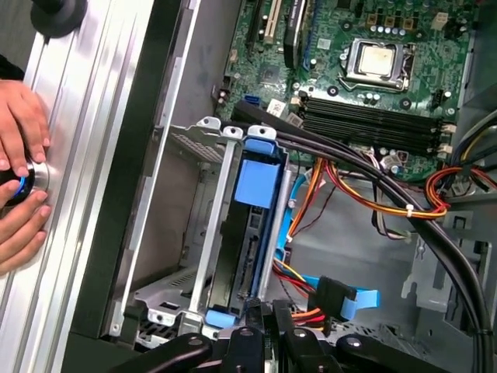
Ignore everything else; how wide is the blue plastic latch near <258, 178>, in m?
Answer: Around 0.022 m across.
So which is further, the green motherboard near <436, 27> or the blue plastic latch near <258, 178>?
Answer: The green motherboard is more distant.
